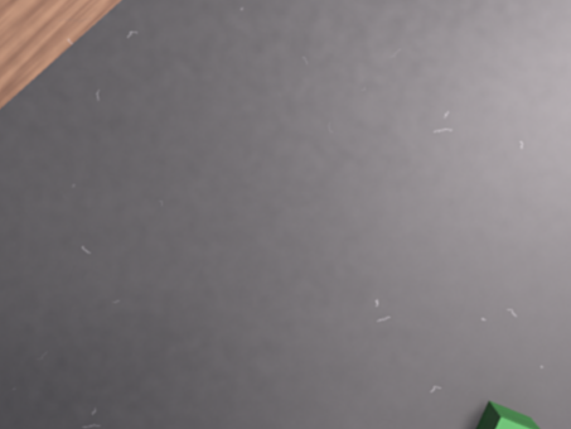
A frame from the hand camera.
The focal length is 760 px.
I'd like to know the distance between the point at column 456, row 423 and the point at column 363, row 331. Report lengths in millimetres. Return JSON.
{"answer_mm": 62}

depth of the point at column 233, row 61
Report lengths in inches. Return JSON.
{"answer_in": 13.4}

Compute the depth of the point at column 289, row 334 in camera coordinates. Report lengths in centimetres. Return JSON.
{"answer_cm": 35.2}

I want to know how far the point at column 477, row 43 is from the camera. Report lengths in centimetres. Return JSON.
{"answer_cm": 33.8}

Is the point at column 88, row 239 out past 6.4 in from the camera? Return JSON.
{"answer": true}

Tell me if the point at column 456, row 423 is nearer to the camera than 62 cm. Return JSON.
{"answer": true}

